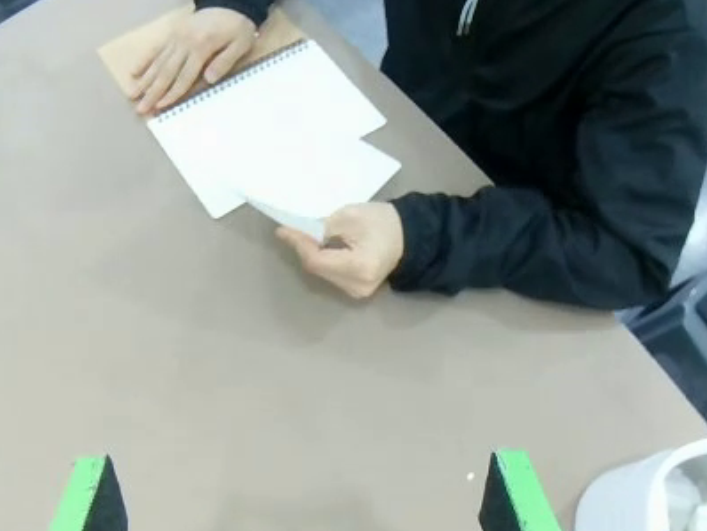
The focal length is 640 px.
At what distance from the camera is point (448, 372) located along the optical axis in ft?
1.825

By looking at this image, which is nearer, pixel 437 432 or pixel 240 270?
pixel 437 432

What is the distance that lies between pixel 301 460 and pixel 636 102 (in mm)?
417

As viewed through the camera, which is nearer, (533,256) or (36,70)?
(533,256)

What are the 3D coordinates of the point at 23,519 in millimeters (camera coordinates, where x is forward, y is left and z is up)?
(471, 284, -212)

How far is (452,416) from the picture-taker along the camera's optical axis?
540 millimetres

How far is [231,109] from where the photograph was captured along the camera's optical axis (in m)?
0.657

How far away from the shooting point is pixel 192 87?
0.661 m

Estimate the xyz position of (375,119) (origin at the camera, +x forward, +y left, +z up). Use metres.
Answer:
(0.664, -0.023, 0.153)

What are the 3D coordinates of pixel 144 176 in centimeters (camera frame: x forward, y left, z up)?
(61.8, 20.7, 9.0)

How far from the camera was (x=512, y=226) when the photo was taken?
1.790 ft

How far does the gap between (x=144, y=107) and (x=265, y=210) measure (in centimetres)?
19.8

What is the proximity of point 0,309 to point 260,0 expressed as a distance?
0.426 m

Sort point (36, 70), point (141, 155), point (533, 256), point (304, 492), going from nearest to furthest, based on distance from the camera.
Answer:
point (304, 492)
point (533, 256)
point (141, 155)
point (36, 70)

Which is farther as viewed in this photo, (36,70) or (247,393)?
(36,70)

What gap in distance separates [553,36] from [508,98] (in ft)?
0.302

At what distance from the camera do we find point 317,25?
718mm

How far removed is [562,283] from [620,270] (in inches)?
2.18

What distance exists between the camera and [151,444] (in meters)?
0.510

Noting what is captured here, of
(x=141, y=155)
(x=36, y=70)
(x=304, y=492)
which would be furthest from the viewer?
(x=36, y=70)

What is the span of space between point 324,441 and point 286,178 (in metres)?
0.257

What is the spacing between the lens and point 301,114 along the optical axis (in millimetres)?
660

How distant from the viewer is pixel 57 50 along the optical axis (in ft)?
2.241
